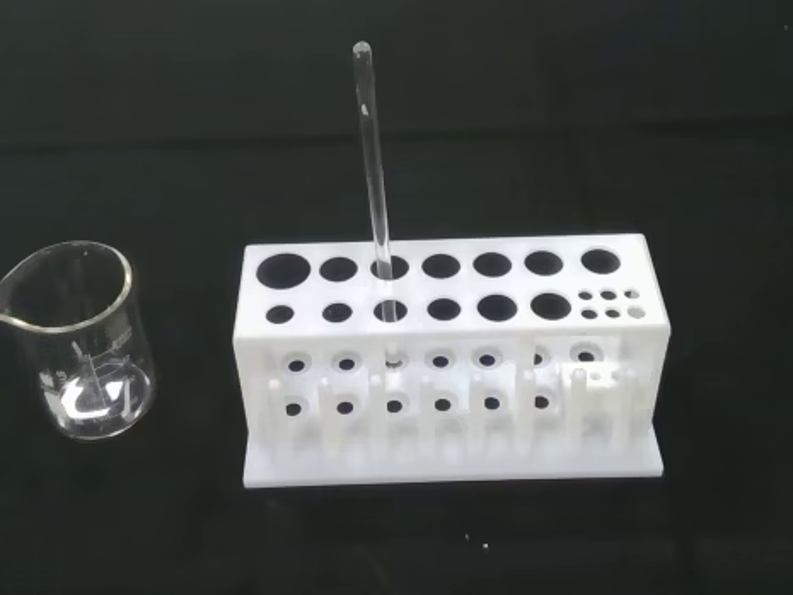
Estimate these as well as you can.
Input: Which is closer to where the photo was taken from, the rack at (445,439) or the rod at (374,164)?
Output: The rod
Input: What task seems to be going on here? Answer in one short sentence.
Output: It looks like lab glassware is being handled, with a clear rod being put into or taken out of a white rack.
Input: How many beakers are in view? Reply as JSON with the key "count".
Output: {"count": 1}
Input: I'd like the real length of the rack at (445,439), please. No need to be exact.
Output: 23 centimetres
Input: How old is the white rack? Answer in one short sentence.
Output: I can't tell the rack's age from a photo.
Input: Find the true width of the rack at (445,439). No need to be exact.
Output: 13 centimetres
